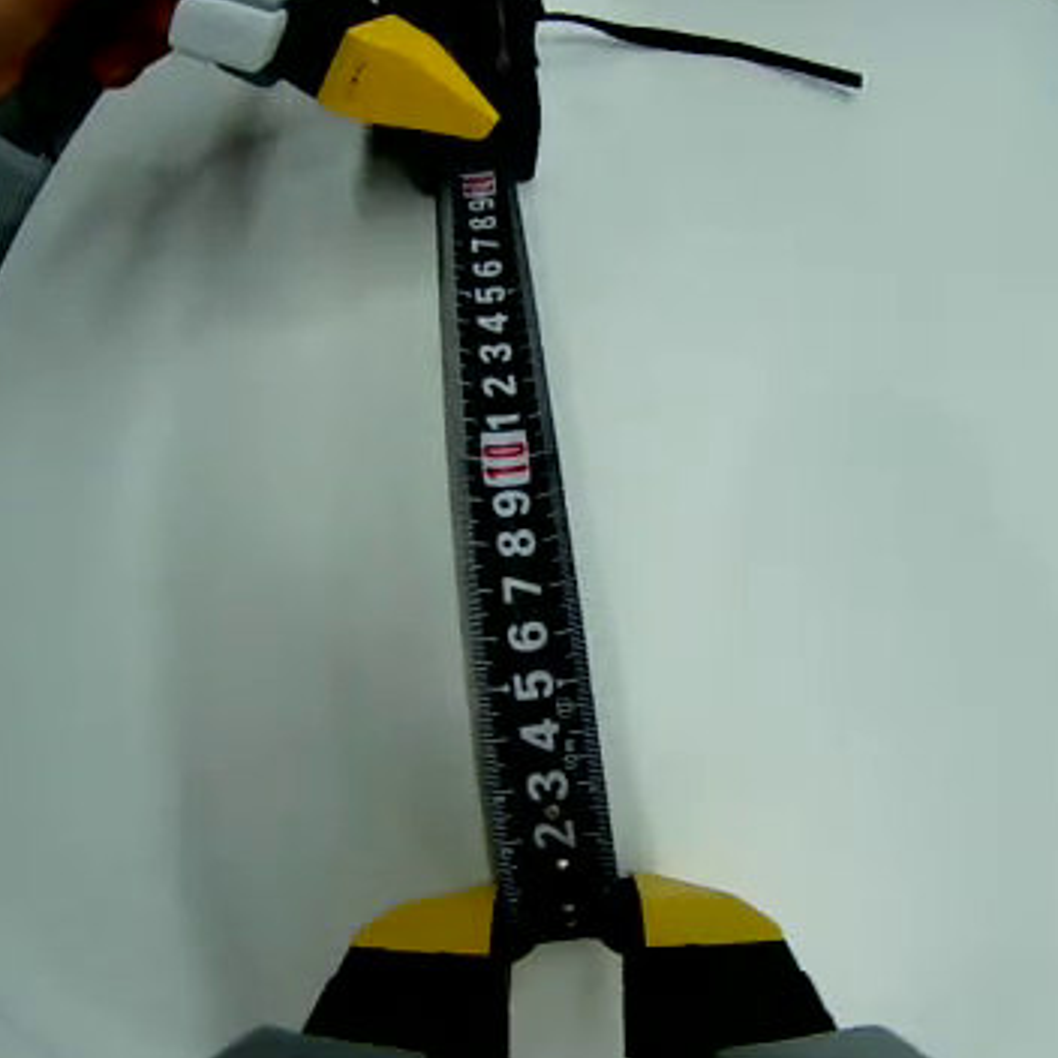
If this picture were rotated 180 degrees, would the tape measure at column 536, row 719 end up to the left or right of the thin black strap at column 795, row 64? Right
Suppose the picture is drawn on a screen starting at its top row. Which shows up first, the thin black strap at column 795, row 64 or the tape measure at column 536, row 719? The thin black strap
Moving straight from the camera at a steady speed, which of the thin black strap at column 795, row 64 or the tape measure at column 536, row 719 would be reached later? The thin black strap
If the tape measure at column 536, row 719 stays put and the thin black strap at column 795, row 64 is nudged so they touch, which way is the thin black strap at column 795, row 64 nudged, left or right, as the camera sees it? Left
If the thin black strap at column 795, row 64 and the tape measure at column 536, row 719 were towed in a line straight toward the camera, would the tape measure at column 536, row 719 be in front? Yes
